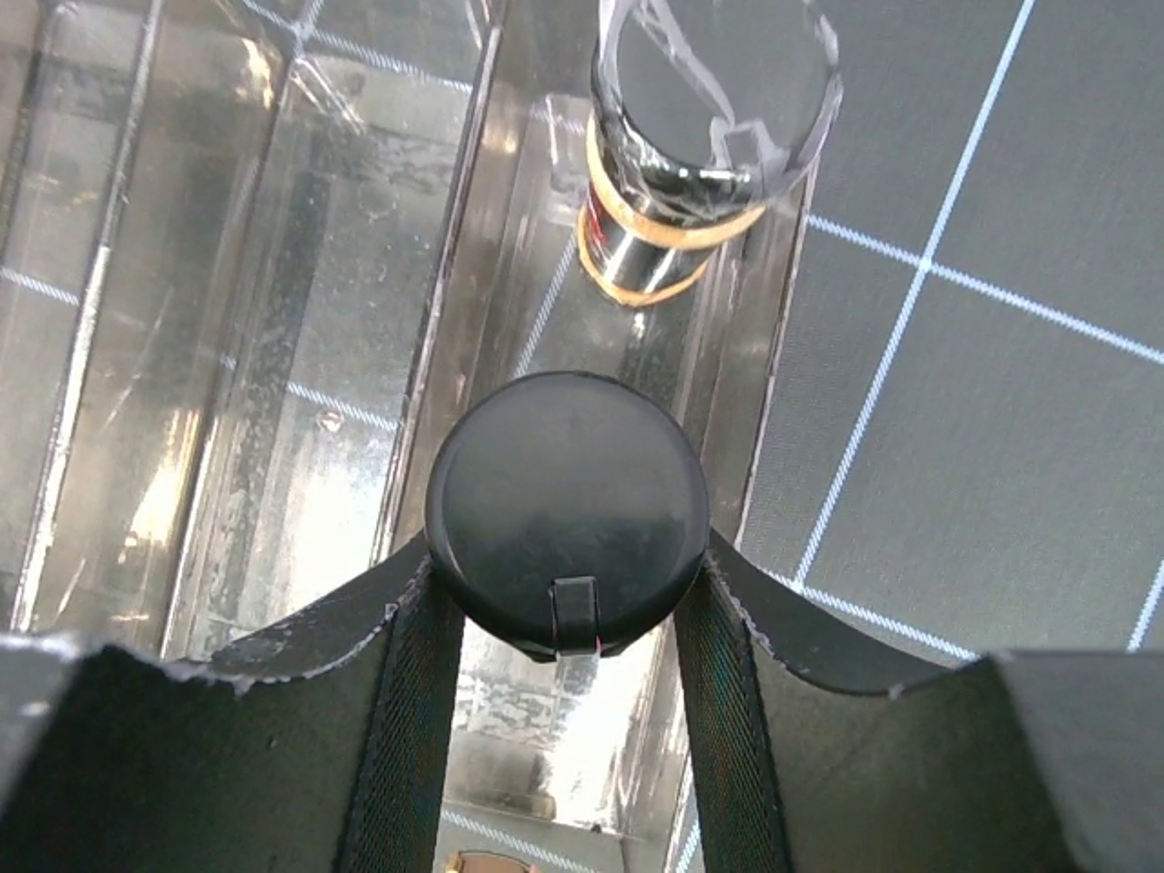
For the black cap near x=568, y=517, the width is 40 millimeters.
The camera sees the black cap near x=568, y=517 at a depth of 100 millimeters.
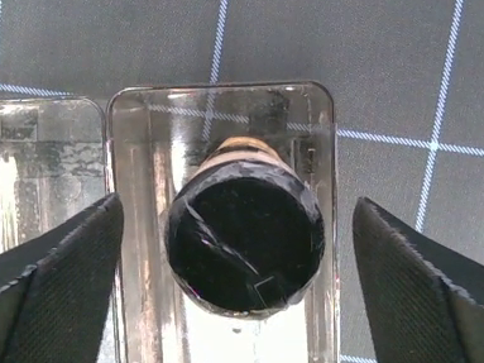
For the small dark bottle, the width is 40 millimeters.
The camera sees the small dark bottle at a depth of 121 millimeters.
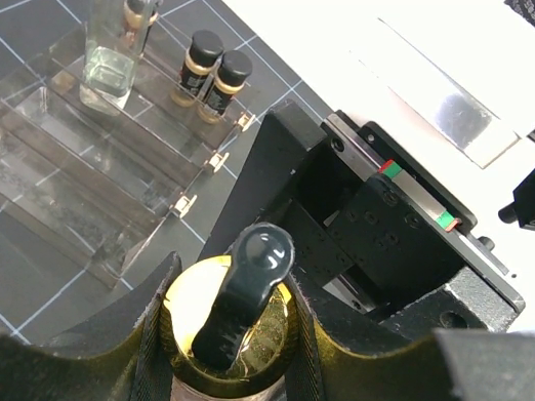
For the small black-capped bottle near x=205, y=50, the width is 35 millimeters.
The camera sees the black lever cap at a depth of 85 millimeters.
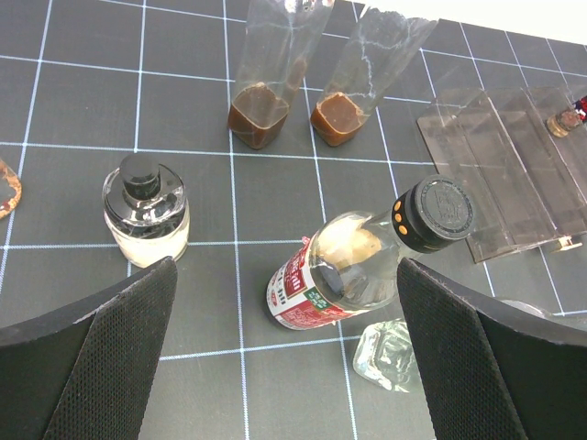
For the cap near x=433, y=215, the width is 36 millimeters.
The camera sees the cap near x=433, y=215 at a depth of 152 millimeters.
